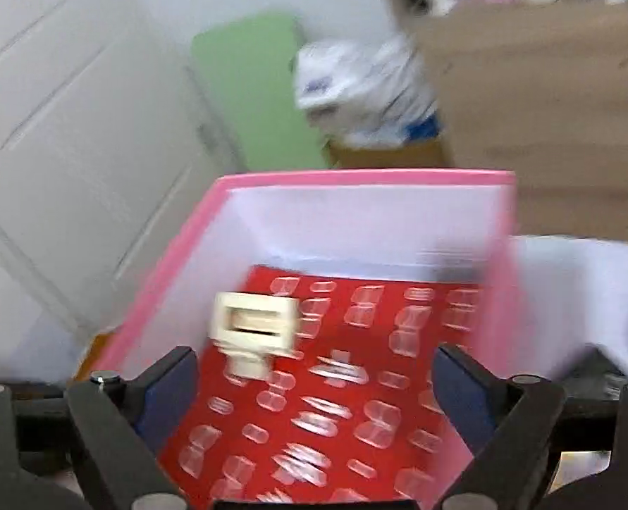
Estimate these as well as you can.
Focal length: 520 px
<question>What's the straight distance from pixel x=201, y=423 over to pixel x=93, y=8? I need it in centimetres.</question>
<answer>130.7 cm</answer>
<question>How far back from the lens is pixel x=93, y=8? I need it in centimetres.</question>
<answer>123.4 cm</answer>
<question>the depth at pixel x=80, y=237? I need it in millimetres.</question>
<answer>1260 mm</answer>
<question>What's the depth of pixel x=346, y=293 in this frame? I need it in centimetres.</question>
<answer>35.9 cm</answer>
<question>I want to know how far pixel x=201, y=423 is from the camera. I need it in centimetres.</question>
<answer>32.1 cm</answer>
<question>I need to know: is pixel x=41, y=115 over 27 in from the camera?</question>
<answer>yep</answer>
